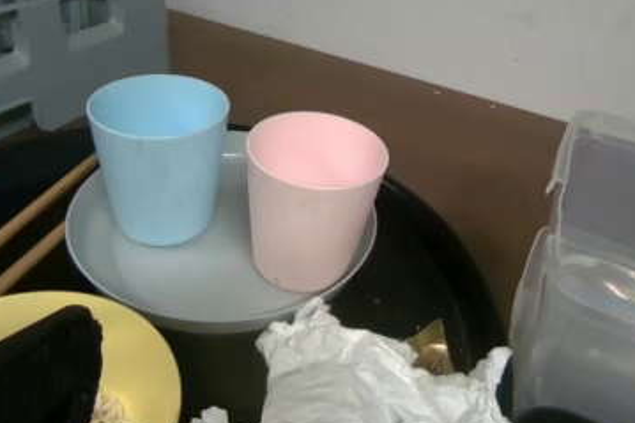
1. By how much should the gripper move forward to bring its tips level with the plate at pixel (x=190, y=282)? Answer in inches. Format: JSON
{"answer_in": 7.5}
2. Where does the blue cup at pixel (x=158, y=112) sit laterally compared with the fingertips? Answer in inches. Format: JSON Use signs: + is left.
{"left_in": 5.2}
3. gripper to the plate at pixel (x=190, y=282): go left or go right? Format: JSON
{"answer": "left"}
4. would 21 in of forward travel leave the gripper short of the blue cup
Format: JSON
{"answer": false}
